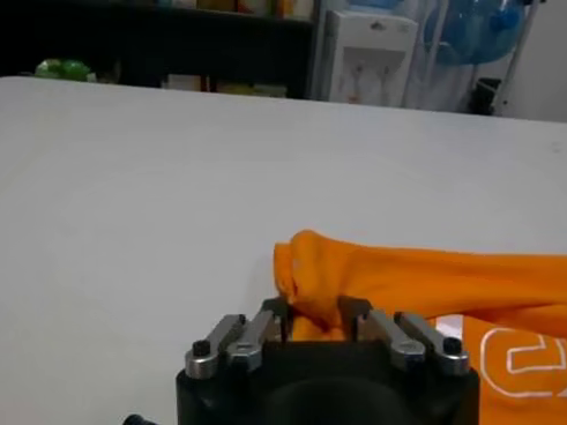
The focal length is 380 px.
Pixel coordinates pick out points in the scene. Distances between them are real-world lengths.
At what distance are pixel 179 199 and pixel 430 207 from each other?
0.755 ft

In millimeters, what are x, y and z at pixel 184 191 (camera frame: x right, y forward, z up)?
(-89, 346, 19)

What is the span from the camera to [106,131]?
1.491ft

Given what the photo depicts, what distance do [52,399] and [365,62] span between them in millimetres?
1465

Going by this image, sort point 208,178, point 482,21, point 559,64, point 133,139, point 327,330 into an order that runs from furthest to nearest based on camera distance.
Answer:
point 559,64 → point 482,21 → point 133,139 → point 208,178 → point 327,330

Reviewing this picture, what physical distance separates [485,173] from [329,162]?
0.184m

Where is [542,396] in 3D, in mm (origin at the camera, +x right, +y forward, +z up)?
(131, 184, -93)

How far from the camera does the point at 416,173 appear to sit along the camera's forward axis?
0.418m

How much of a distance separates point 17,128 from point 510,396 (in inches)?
20.64

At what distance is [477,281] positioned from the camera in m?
0.251

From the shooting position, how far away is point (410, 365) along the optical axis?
0.151m

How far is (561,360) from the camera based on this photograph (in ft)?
0.647

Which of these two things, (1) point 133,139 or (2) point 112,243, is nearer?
(2) point 112,243

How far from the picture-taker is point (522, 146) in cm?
52.8

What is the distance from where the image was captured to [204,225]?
0.301 m

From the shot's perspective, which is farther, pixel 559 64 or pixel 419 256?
pixel 559 64

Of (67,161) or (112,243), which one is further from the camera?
(67,161)

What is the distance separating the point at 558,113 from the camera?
1943mm

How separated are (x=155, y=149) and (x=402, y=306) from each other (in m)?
0.307

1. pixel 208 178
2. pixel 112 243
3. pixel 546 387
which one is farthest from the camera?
pixel 208 178

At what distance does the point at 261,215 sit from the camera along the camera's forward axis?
32.1cm

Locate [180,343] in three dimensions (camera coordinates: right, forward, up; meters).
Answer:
(-0.055, 0.204, -0.070)

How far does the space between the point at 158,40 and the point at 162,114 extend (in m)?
1.375
